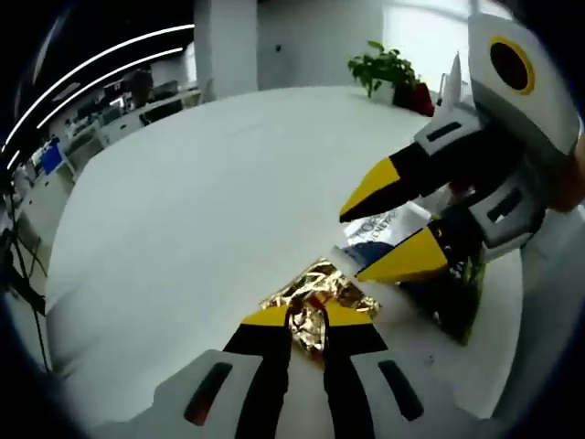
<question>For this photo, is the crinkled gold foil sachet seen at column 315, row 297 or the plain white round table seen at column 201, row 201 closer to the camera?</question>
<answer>That would be the crinkled gold foil sachet.</answer>
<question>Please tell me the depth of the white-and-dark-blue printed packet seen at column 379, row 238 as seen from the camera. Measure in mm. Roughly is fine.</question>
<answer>168 mm or so.</answer>
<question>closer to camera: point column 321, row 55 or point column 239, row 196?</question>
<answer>Point column 239, row 196.</answer>
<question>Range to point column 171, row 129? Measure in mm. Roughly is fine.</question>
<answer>463 mm, roughly.</answer>
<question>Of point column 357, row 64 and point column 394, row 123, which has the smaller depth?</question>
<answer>Point column 394, row 123, I think.</answer>
